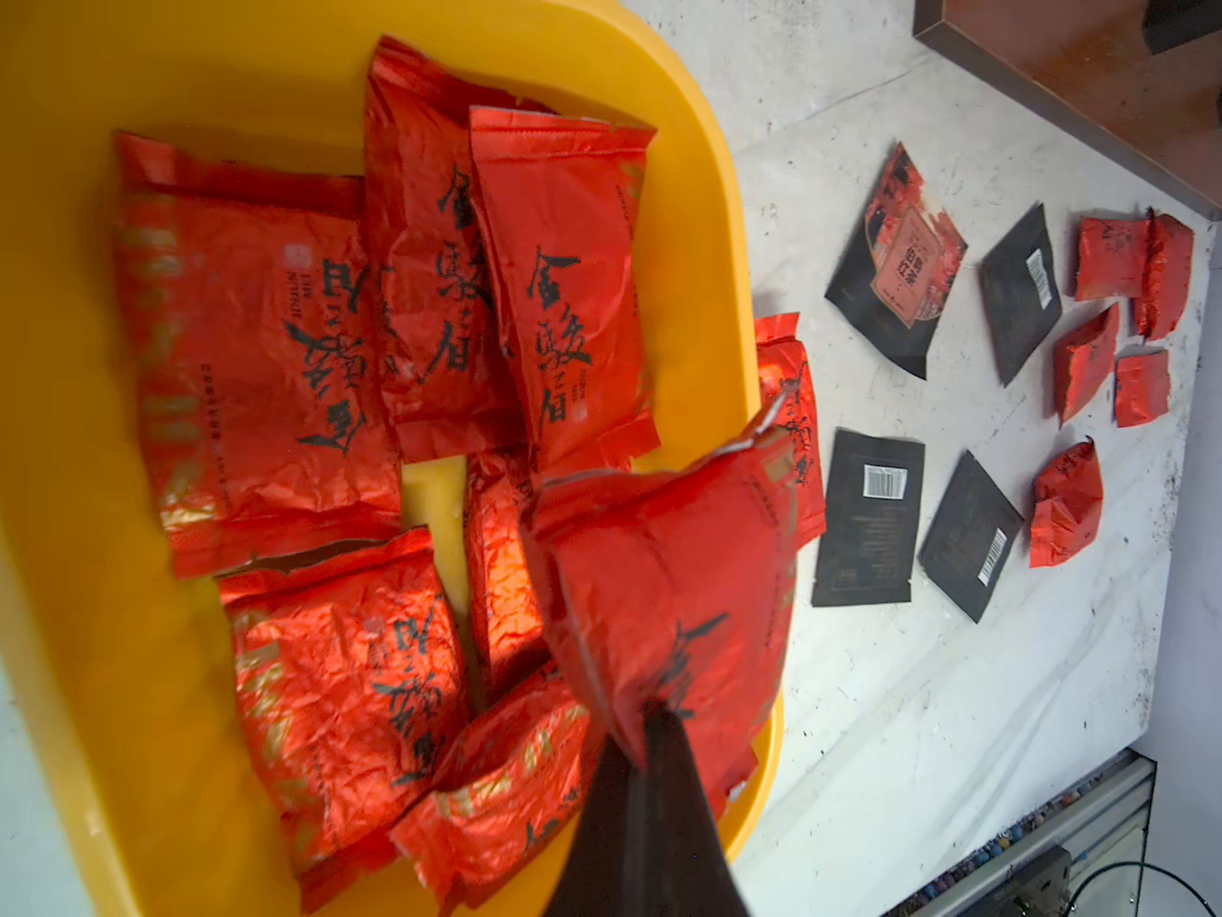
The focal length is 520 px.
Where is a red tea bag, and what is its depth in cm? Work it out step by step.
Pixel: (351, 670)
Endpoints: (319, 563), (393, 856)
Apparent span = sqrt((393 - 319)^2 + (856 - 563)^2) = 302 px
Real span ≈ 8.7 cm
Depth = focal length * real span / apparent span = 520 * 8.7 / 302 = 15.0 cm
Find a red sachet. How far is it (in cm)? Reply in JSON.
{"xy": [239, 275], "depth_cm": 12.5}
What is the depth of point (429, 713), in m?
0.16
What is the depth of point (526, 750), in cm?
15.2
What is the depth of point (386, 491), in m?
0.15
